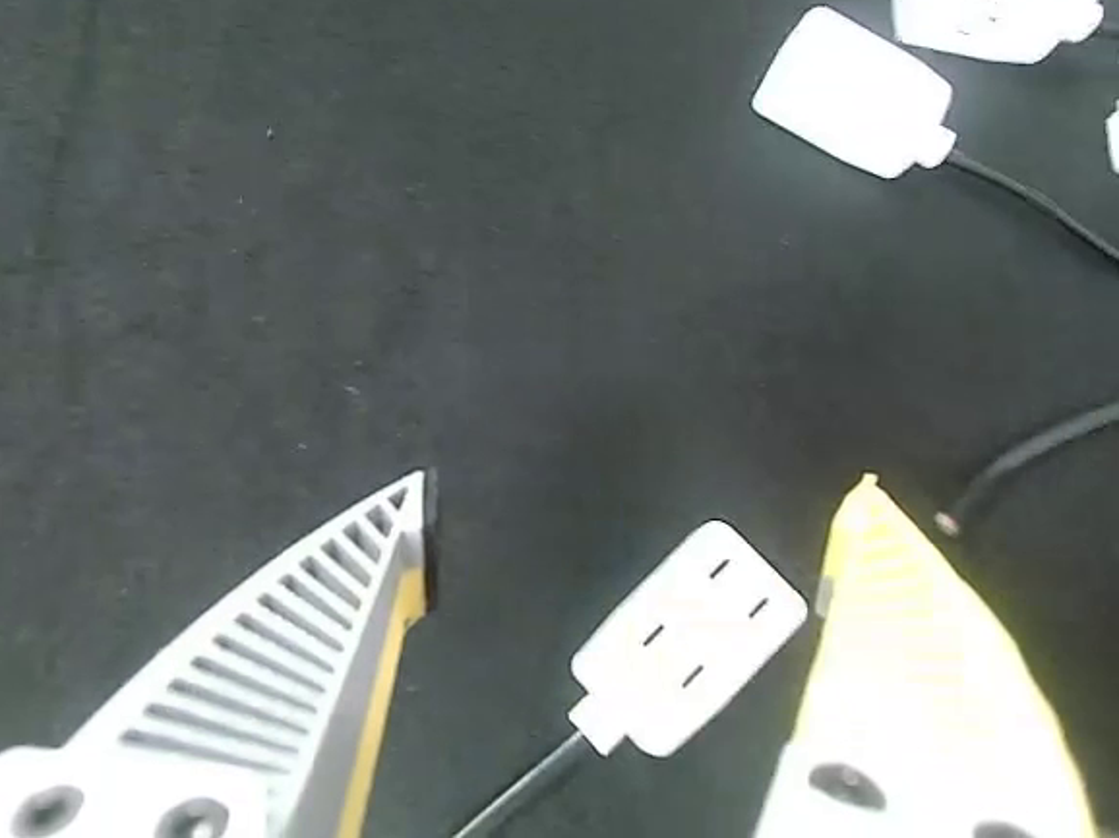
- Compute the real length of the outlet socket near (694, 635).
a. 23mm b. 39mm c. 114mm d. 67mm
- d
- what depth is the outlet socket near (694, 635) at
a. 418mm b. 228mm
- b
